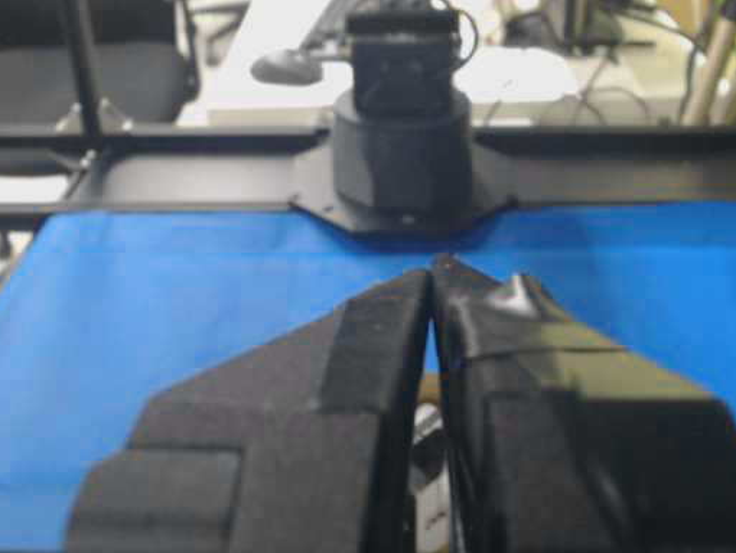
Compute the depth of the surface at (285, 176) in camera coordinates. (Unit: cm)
Roughly 89.4 cm.
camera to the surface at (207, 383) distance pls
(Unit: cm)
Roughly 9.9 cm.
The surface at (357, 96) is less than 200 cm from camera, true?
Yes.
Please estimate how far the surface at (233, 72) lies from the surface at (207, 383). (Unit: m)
Roughly 1.216 m.
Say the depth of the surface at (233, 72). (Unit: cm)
Roughly 126.9 cm.
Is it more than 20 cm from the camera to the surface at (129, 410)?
No.
